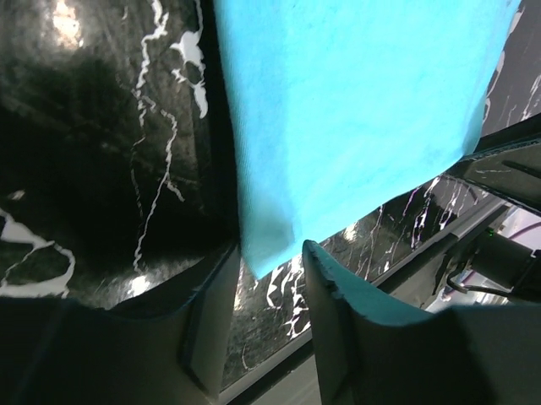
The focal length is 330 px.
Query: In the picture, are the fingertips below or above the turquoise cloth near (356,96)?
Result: Below.
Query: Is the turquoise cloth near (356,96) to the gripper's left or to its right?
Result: Right.
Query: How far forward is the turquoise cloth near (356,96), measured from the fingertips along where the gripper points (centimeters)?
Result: 5 centimetres.
